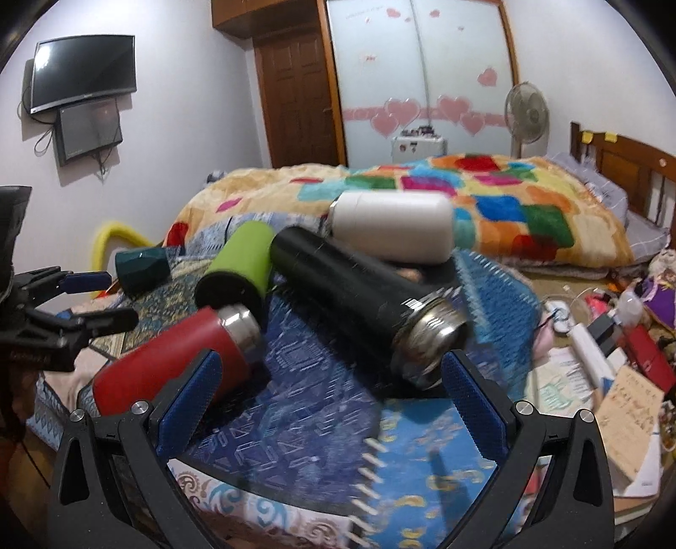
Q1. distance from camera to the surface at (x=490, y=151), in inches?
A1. 64.4

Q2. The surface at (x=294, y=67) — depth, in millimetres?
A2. 2050

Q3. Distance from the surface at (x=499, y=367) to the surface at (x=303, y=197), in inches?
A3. 21.9

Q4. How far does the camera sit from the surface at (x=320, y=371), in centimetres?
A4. 18.4

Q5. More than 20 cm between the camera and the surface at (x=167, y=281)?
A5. yep

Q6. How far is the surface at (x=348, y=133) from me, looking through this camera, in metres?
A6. 1.876

